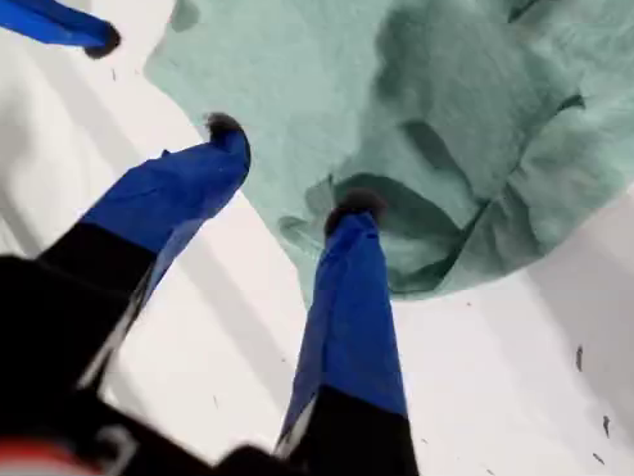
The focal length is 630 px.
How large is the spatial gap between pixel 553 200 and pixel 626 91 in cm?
4.8

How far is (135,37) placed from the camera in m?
0.375

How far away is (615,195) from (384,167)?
0.101 metres

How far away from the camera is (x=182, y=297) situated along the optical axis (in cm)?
42.1

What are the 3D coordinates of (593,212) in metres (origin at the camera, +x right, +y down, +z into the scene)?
(0.107, -0.010, 0.244)

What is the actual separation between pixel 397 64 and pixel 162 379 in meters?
0.295

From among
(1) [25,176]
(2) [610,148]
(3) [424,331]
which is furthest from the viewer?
(1) [25,176]

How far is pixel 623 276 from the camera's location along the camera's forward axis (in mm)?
249

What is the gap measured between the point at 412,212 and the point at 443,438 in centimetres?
12.2

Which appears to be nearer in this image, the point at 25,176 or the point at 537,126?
the point at 537,126

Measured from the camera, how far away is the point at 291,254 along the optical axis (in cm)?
35.3

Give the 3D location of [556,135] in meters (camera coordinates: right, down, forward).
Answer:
(0.091, -0.039, 0.240)

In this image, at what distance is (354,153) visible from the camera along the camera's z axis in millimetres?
303

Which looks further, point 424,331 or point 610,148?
point 424,331

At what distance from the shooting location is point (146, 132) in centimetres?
39.4

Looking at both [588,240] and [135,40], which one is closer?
[588,240]

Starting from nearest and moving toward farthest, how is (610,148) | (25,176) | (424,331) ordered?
(610,148) → (424,331) → (25,176)

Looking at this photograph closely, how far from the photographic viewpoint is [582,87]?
0.755ft

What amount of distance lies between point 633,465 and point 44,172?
414mm

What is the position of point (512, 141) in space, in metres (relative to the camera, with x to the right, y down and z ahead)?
(0.079, -0.039, 0.255)

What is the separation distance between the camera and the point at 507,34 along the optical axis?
0.797 feet

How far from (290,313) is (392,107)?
0.469 feet

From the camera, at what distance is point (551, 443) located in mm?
288
